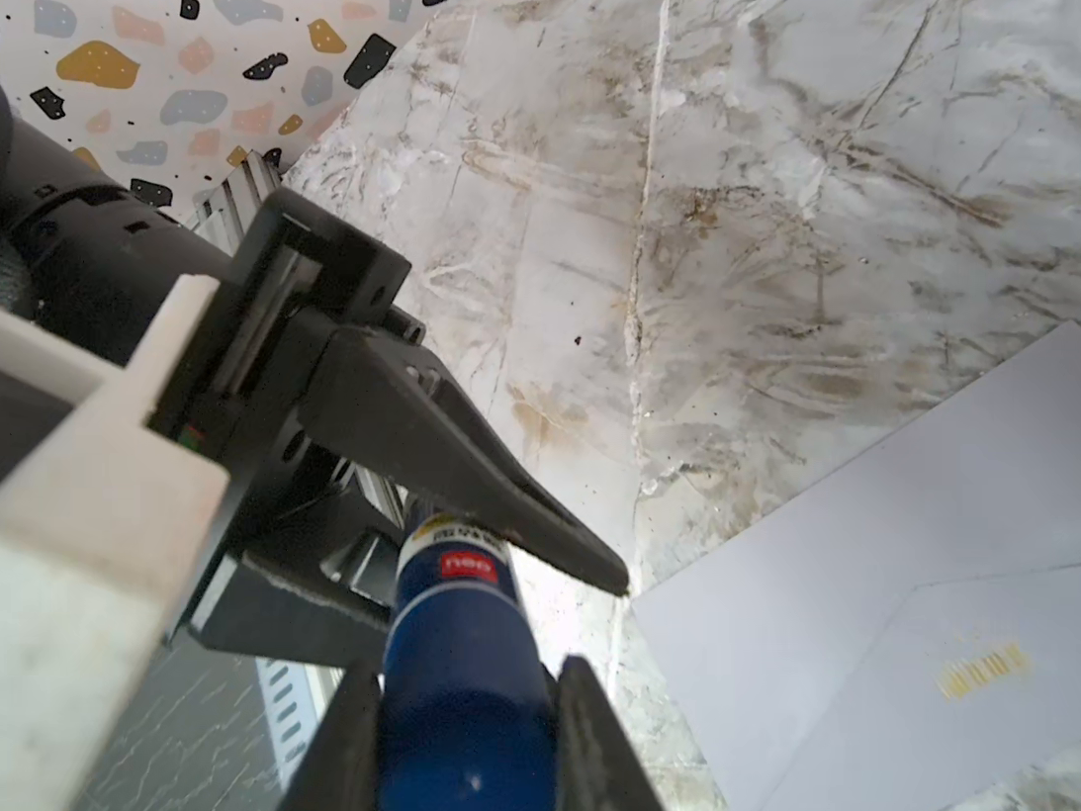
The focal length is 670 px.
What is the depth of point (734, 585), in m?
0.305
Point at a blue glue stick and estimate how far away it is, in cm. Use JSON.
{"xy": [465, 766], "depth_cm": 7.8}
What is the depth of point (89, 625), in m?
0.064
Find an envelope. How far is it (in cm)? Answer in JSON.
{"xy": [1045, 560], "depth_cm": 25.1}
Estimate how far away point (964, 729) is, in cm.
24.7
